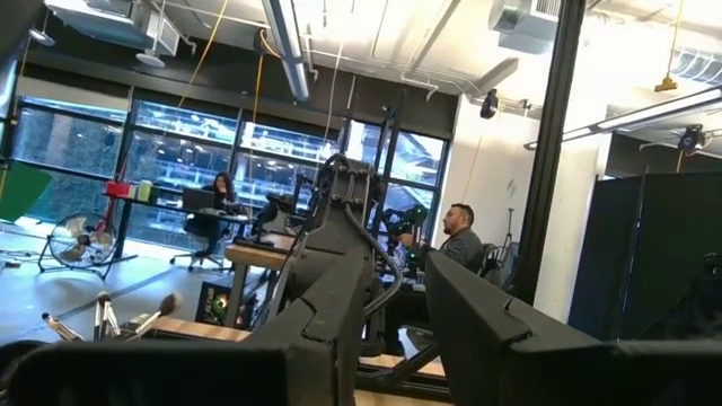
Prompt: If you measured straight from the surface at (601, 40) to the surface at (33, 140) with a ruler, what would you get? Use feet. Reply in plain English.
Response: The distance is about 19.9 ft.

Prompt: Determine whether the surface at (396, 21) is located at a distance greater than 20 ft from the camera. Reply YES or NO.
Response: NO

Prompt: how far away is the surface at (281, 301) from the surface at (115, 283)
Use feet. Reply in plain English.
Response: They're about 12.7 ft apart.

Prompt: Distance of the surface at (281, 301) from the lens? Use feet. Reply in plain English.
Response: 0.9 ft.

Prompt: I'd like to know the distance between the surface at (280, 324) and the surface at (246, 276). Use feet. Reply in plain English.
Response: Straight line: 6.6 ft.

